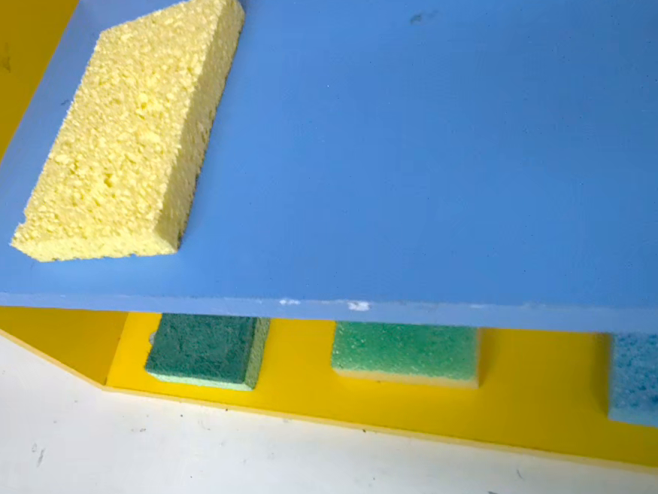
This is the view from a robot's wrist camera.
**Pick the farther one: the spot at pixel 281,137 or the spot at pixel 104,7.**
the spot at pixel 104,7

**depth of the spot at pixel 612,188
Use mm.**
around 145mm

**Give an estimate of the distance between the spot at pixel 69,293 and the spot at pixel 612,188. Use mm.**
around 181mm

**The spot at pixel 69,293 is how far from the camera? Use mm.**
around 189mm

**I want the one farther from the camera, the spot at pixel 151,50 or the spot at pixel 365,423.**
the spot at pixel 365,423

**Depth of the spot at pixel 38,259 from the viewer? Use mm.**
around 201mm

